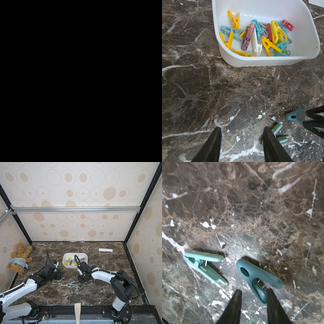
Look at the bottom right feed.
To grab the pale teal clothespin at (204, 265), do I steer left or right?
Left
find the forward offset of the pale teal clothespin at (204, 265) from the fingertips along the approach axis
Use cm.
3.7 centimetres
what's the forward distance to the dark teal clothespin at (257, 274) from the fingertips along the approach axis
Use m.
0.014 metres
